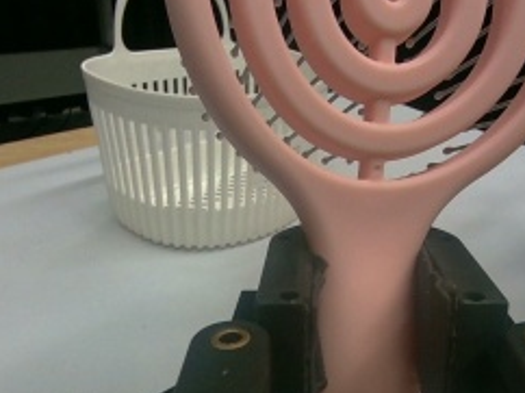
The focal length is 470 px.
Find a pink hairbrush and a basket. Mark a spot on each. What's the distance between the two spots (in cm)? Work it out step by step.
Pink hairbrush: at (369, 213), depth ≈ 7.9 cm
Basket: at (194, 200), depth ≈ 28.2 cm
Gap across the image ≈ 8.6 cm
Depth gap = 28.2 - 7.9 = 20.3 cm
Total distance = √(gap across the image² + depth gap²) = √(8.6² + 20.3²) = 22.0 cm
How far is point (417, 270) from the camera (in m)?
0.08
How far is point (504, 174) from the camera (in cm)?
46.7
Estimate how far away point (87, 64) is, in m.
0.28
